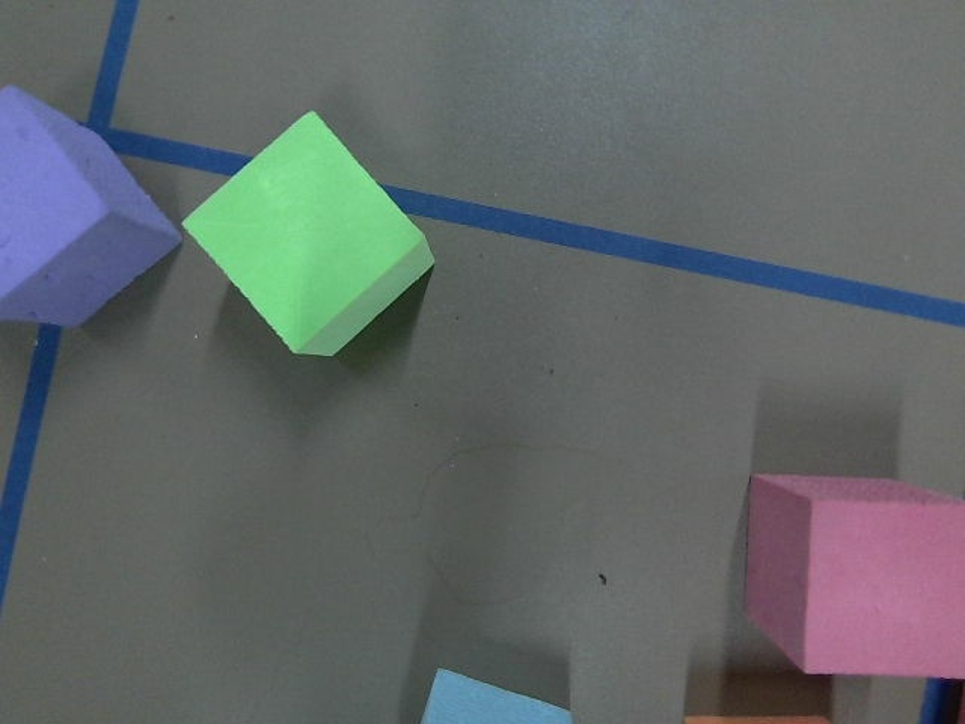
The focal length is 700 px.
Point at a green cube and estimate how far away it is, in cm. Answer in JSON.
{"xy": [303, 233], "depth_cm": 23.9}
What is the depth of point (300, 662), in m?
0.298
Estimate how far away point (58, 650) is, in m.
0.300
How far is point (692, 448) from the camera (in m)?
0.295
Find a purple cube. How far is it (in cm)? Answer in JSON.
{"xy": [82, 230], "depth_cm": 24.2}
